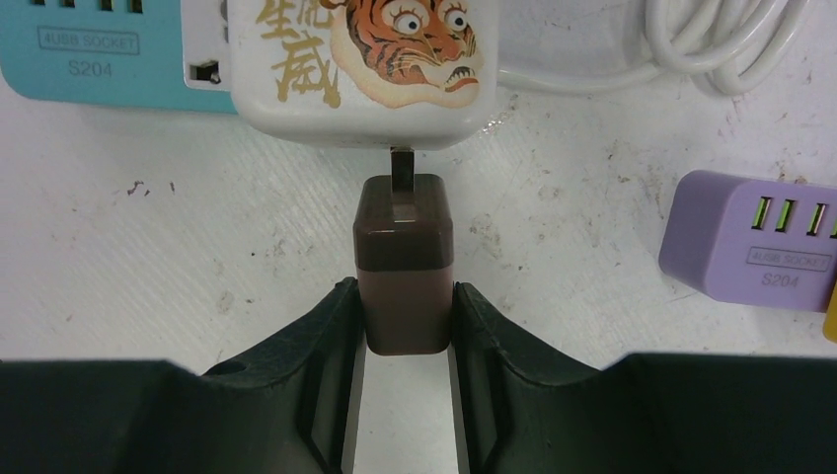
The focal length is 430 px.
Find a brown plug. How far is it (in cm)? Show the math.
Pixel: (402, 221)
Opposite edges: (355, 252), (452, 252)
Apparent size = 452 - 355 = 97 px
True size ≈ 2.6 cm
Depth = focal length * true size / apparent size = 430 * 2.6 / 97 = 11.5 cm
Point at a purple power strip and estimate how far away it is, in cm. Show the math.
Pixel: (748, 251)
Opposite edges: (743, 303), (759, 180)
Apparent size = sqrt((759 - 743)^2 + (303 - 180)^2) = 124 px
True size ≈ 4.8 cm
Depth = focal length * true size / apparent size = 430 * 4.8 / 124 = 16.6 cm
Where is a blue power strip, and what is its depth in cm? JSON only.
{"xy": [88, 54], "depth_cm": 14.2}
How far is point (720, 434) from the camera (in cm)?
3.0
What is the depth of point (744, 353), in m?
0.206
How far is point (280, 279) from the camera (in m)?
0.193
